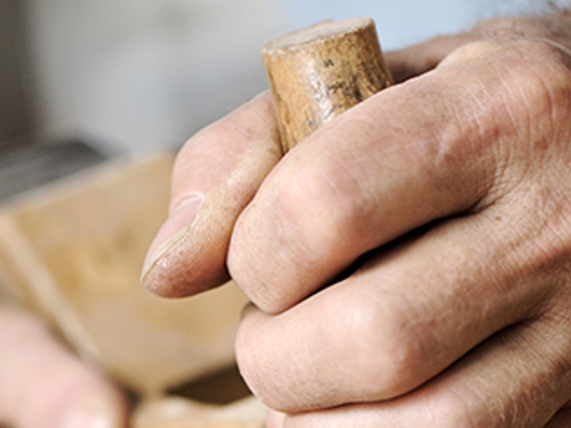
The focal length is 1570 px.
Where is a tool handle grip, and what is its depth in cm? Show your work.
Position in the image: (322, 74)
Opposite edges: (275, 112), (374, 31)
Apparent span = sqrt((374 - 275)^2 + (112 - 31)^2) = 128 px
Actual span: about 2.7 cm
Distance = focal length * actual span / apparent span = 1570 * 2.7 / 128 = 33.1 cm
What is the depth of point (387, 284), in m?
0.317
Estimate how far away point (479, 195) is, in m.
0.327
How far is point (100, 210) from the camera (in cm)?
46.1
